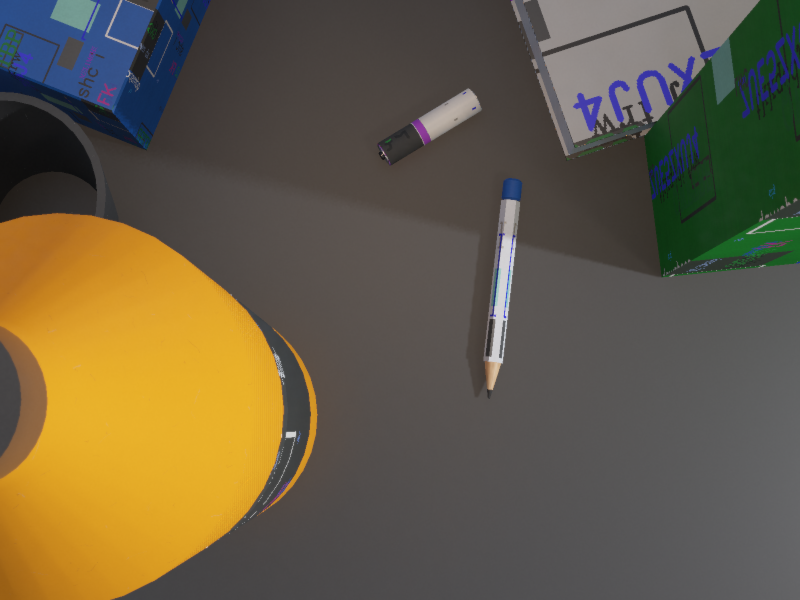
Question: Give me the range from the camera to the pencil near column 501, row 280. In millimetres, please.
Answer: 518 mm

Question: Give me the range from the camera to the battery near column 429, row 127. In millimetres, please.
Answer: 521 mm

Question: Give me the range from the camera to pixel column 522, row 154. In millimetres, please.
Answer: 531 mm

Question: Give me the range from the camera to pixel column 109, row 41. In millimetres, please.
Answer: 469 mm

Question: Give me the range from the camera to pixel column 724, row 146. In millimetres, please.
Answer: 412 mm

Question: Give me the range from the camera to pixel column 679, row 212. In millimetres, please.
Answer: 482 mm

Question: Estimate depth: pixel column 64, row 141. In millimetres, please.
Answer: 481 mm

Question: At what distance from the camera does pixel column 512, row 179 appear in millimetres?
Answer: 522 mm

